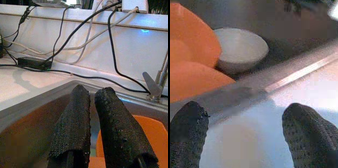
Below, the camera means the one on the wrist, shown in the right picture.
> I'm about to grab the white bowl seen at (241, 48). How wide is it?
11.4 cm
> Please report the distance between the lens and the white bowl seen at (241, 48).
51.5 cm
